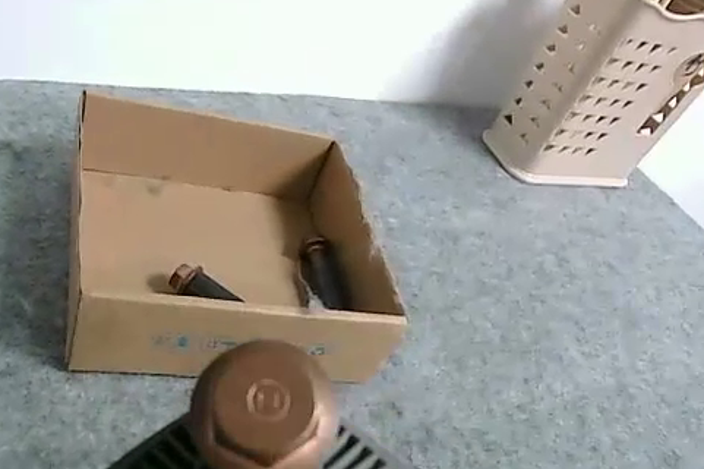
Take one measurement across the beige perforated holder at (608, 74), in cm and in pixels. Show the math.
Real span ≈ 15.3 cm
Opposite edges: (556, 182), (661, 9)
Span in the image = √((661 - 556)² + (182 - 9)²) = 202 px
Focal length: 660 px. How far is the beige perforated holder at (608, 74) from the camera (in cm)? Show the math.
Distance from the camera = focal length · real span / span in the image = 660 · 15.3 / 202 = 50.0 cm
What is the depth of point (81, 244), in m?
0.28
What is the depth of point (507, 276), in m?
0.46
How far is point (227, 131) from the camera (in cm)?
39.2
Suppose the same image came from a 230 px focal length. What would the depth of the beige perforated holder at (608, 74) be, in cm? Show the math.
Distance from the camera = focal length · real span / span in the image = 230 · 15.3 / 202 = 17.4 cm
